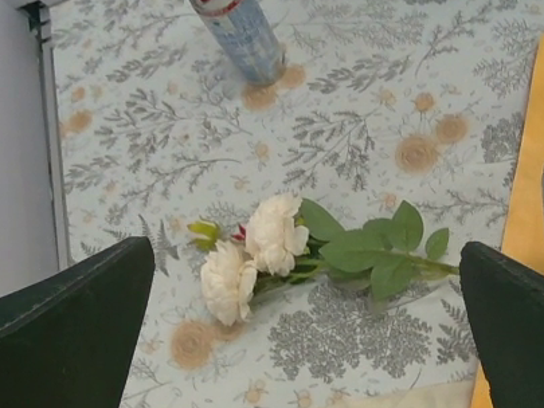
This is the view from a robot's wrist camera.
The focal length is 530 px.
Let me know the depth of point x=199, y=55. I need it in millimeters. 608
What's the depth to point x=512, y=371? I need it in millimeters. 110
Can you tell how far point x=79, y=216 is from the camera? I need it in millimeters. 593
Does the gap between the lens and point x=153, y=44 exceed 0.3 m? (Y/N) Y.
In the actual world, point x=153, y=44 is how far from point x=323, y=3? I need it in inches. 8.2
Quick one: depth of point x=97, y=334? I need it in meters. 0.117
